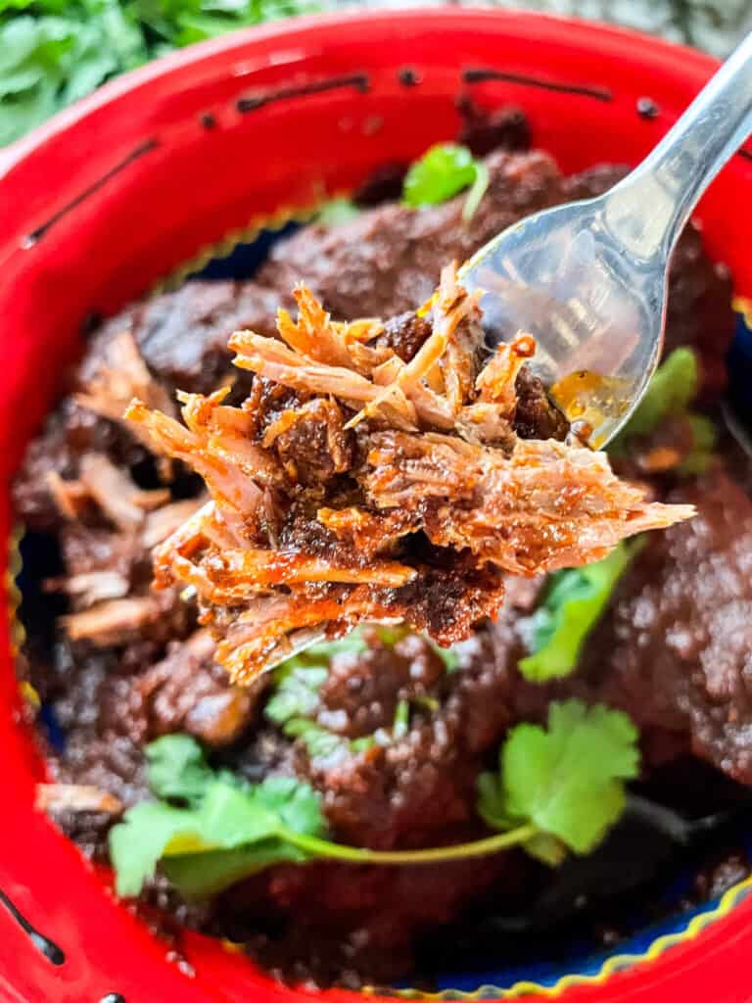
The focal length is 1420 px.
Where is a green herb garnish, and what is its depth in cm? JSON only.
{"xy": [294, 829], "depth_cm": 26.2}
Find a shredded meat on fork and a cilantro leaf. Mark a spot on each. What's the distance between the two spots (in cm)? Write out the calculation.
Shredded meat on fork: at (376, 484), depth ≈ 20.6 cm
Cilantro leaf: at (562, 777), depth ≈ 26.4 cm
Gap in the image plane ≈ 6.4 cm
Depth gap = 26.4 - 20.6 = 5.8 cm
Straight-line distance = √(gap in the image plane² + depth gap²) = √(6.4² + 5.8²) = 8.6 cm
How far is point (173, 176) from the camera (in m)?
0.302
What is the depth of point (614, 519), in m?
0.212
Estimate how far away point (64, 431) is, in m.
0.291
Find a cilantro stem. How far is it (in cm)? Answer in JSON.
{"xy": [411, 854], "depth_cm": 26.7}
